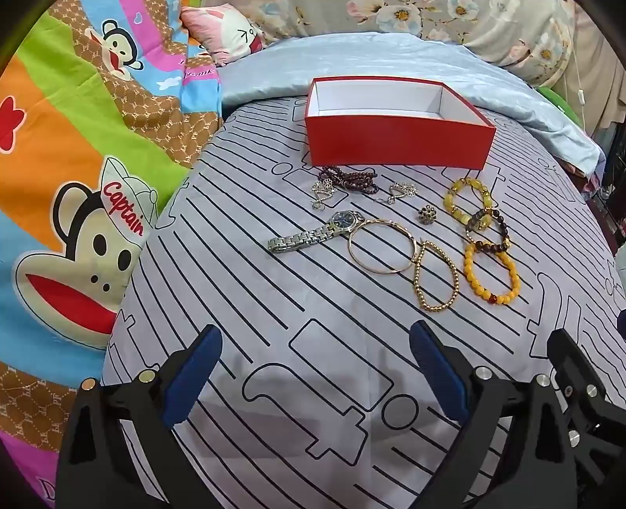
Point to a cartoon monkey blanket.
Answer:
[78,164]

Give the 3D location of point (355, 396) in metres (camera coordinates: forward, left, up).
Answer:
(0.141, -0.028, -0.095)

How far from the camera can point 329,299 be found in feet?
0.60

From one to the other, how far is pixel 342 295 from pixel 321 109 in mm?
341

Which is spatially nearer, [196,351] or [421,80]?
[196,351]

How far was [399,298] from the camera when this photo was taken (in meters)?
0.18

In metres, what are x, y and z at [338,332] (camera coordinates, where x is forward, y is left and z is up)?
(0.169, -0.019, -0.056)

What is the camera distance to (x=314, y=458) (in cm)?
11.8

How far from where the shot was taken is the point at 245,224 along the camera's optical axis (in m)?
0.24

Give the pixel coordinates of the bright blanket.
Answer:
[70, 129]

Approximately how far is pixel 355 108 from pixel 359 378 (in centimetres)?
40.6

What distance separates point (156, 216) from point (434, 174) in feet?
1.23

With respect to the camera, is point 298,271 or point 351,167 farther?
point 351,167

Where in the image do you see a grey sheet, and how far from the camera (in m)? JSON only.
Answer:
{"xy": [235, 298], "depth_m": 0.194}

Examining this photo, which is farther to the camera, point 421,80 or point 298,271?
point 421,80

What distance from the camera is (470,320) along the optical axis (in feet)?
0.52

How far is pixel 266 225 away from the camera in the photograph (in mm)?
234

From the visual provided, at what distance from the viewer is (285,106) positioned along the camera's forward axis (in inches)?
15.88

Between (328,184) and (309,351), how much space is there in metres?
0.17

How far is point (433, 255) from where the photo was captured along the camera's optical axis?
19.5 cm
